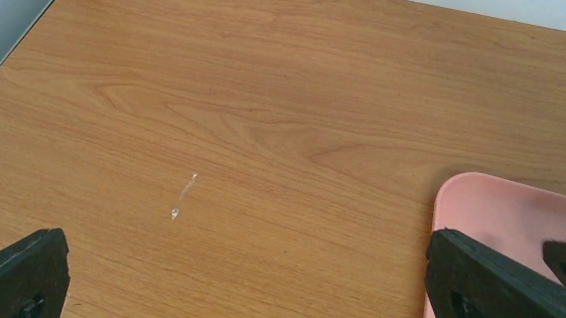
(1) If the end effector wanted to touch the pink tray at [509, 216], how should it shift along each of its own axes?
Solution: Right by 19.3 cm, then down by 11.5 cm, then forward by 15.4 cm.
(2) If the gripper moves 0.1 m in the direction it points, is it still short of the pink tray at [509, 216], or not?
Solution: Yes.
